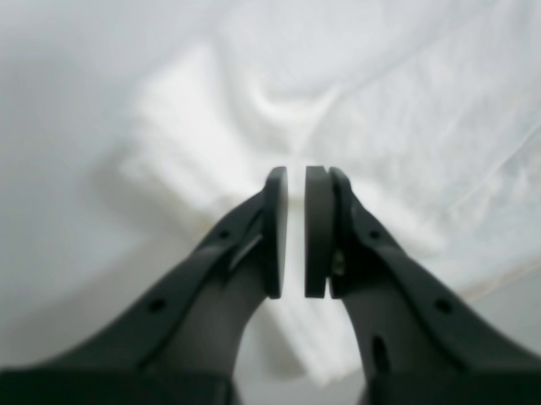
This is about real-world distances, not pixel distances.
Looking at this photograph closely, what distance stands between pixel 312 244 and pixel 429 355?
0.046 m

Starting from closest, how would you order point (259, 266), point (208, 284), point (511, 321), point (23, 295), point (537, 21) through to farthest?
point (208, 284) → point (259, 266) → point (537, 21) → point (511, 321) → point (23, 295)

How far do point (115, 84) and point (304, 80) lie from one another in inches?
3.74

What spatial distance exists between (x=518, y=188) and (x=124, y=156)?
209 millimetres

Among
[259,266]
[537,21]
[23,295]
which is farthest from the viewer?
[23,295]

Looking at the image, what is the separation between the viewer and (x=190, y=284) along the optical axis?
7.0cm

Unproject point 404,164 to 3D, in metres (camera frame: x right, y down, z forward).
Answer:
(0.069, -0.020, 0.151)

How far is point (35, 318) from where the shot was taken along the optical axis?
0.719 feet

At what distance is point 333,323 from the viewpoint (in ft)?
0.600

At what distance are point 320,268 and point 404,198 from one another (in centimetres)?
8.7

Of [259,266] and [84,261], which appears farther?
[84,261]

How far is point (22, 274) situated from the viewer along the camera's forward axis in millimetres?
210

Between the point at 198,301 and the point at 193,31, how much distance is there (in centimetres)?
13.3

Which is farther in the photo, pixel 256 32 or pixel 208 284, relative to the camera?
pixel 256 32

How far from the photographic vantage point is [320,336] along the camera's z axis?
18.7cm

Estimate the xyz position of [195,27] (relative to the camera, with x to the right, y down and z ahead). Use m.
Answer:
(-0.035, -0.082, 0.149)

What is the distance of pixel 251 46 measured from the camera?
14.8cm

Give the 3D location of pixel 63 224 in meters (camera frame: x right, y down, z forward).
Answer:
(-0.121, 0.013, 0.193)

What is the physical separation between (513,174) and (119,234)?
0.219 metres

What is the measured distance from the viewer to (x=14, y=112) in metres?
0.176

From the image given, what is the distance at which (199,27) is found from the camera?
5.86 inches

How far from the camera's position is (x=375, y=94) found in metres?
0.144

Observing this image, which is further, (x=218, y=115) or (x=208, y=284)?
(x=218, y=115)
